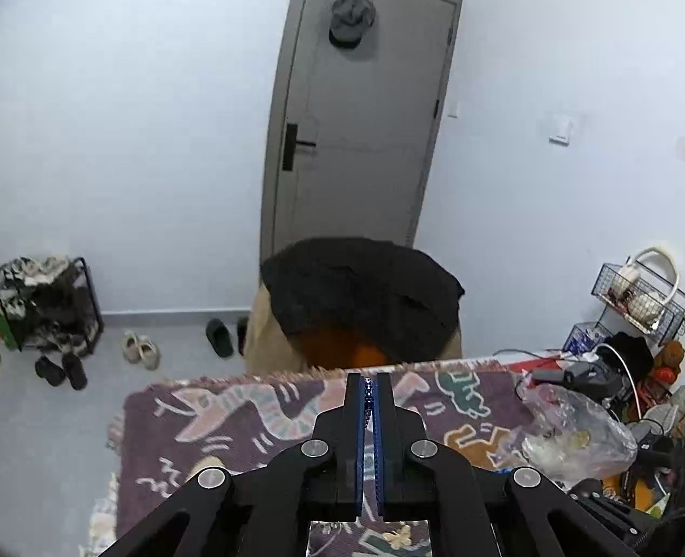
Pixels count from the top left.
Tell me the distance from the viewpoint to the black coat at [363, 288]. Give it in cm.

From the viewpoint of this photo, the black coat at [363, 288] is 76 cm away.

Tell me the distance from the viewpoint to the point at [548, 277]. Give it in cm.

From the viewpoint of this photo, the point at [548, 277] is 100 cm away.

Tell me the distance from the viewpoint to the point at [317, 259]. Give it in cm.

From the viewpoint of this photo, the point at [317, 259] is 76 cm away.

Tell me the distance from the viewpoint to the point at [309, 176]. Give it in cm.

From the viewpoint of this photo, the point at [309, 176] is 160 cm away.

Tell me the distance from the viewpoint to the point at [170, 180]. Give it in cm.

From the viewpoint of this photo, the point at [170, 180] is 141 cm away.

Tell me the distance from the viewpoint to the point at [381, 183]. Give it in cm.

From the viewpoint of this photo, the point at [381, 183] is 172 cm away.

